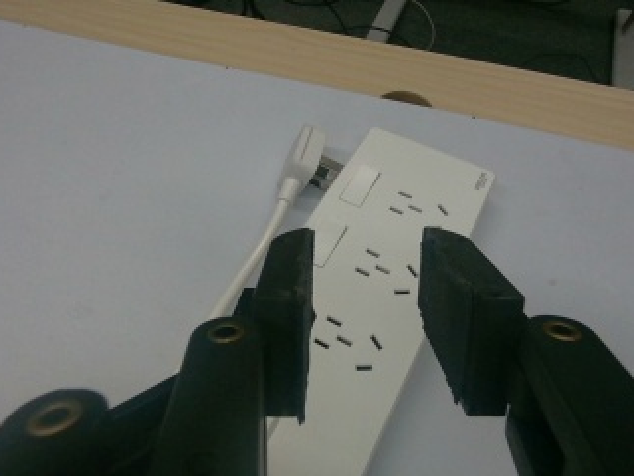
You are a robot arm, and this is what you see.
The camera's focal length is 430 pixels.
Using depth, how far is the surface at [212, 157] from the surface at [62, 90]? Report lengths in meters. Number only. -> 0.150
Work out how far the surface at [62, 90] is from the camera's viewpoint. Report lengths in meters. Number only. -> 0.347
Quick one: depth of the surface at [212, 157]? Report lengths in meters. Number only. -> 0.305
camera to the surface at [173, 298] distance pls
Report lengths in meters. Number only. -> 0.251
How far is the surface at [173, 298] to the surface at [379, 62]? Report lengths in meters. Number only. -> 0.270
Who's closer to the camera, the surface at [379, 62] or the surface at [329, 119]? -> surface at [329, 119]
